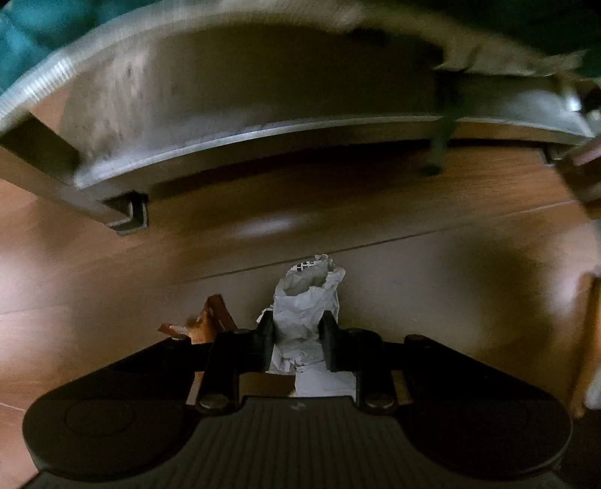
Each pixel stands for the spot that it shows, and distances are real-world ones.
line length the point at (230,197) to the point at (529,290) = 343 mm
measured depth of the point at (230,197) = 243 mm
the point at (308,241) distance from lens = 241 mm
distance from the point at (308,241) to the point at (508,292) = 229 mm
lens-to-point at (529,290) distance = 243 mm
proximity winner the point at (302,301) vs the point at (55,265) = the point at (302,301)
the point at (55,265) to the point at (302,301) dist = 289 mm
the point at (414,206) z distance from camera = 249 mm
